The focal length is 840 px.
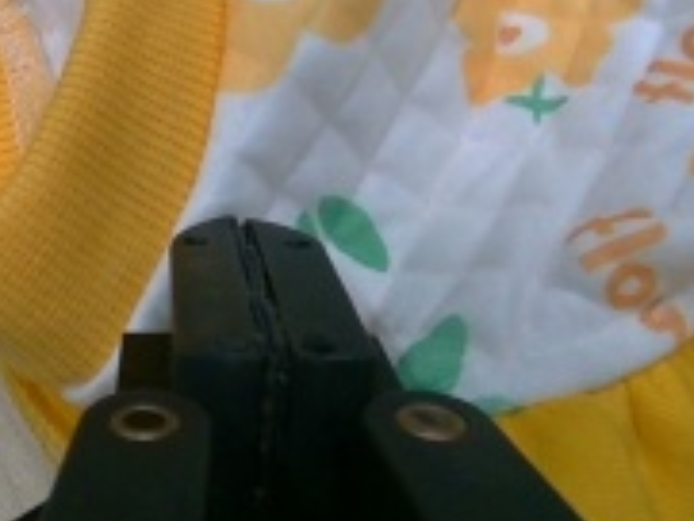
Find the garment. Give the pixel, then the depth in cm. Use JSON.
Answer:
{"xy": [550, 67], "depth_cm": 11.9}

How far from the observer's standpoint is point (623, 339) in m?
0.103

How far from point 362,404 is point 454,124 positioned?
0.052m

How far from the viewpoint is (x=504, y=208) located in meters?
0.106

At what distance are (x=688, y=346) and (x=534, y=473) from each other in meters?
0.046

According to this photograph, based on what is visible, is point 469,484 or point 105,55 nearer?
point 469,484

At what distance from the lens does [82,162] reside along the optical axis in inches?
3.36

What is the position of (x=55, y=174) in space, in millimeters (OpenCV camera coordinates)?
(-30, -9, 83)

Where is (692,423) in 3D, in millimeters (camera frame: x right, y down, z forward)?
(37, 18, 101)

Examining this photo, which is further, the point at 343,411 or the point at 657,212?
the point at 657,212

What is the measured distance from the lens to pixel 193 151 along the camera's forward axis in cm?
9.5

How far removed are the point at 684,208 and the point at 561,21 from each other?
35 millimetres

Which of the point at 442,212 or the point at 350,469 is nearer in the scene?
the point at 350,469

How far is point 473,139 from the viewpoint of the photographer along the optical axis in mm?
114

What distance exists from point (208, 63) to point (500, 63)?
44 millimetres

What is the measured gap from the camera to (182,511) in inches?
2.29

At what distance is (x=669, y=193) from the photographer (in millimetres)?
104

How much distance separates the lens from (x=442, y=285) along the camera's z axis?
10.2cm
